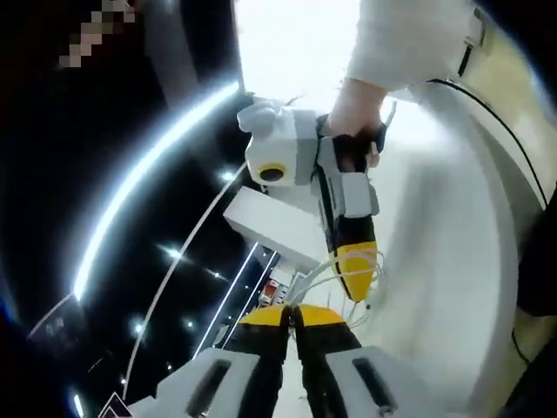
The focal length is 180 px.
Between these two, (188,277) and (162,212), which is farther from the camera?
(188,277)

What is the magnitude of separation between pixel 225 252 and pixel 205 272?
0.67 metres

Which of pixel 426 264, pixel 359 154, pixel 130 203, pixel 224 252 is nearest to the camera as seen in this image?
pixel 426 264

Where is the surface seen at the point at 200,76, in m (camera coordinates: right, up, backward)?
(-1.061, 1.752, -1.534)

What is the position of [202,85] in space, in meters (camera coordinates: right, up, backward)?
(-1.058, 1.664, -1.643)

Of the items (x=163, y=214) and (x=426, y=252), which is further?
(x=163, y=214)

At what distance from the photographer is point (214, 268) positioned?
3.82 meters

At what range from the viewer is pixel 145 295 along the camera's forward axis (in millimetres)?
2128

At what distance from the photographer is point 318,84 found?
1706mm

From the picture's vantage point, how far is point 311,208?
4151 millimetres

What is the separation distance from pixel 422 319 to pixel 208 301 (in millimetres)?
4838

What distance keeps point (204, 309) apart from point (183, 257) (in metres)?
1.95

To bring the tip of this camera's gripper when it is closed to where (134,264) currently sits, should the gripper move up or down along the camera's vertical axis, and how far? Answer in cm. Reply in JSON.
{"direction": "down", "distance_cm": 56.1}

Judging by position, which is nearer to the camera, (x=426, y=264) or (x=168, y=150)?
(x=426, y=264)

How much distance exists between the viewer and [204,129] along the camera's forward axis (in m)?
2.14

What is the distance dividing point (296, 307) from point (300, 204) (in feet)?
13.61

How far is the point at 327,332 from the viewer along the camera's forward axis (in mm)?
74

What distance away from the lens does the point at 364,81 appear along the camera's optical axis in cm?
13.6

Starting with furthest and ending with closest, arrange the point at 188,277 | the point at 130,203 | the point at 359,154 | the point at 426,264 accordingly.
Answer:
the point at 188,277 > the point at 130,203 > the point at 359,154 > the point at 426,264

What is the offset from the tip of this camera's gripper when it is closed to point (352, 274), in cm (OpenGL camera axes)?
(5.2, 0.9, -0.7)

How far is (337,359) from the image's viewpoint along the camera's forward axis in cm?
5.0

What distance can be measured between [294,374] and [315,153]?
13.36 inches

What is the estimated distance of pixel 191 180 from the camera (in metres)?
2.37

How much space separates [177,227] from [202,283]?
5.617 ft

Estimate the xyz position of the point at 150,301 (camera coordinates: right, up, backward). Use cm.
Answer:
(-232.0, -137.0, -223.0)

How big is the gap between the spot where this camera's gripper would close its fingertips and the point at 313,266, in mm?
3101

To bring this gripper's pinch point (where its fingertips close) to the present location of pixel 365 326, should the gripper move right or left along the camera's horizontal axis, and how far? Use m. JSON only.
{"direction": "right", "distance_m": 0.068}
